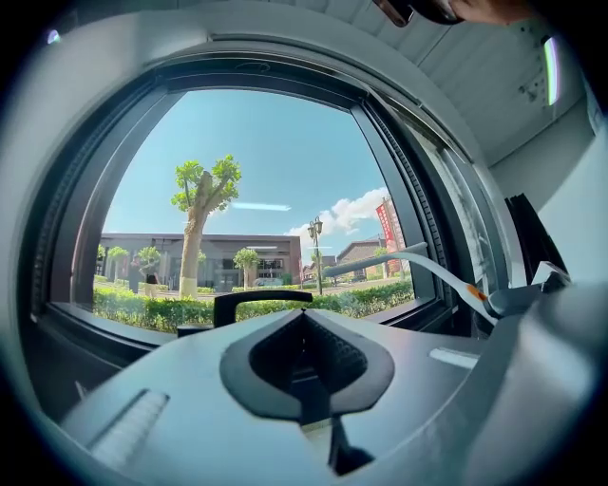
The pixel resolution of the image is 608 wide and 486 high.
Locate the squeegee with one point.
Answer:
(417, 255)

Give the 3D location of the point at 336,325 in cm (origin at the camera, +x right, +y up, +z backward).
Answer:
(2.0, -5.2, -7.8)

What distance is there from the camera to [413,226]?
28.6 cm

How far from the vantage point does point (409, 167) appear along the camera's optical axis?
289 millimetres

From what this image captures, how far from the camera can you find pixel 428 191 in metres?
0.268

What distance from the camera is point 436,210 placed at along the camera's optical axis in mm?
254

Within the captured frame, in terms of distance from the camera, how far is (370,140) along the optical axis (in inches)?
15.52

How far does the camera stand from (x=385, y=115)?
355 millimetres

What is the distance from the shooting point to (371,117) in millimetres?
378

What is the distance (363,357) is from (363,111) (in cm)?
66.8

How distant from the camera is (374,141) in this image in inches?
14.93

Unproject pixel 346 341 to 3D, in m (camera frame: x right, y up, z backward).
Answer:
(0.021, -0.051, -0.061)
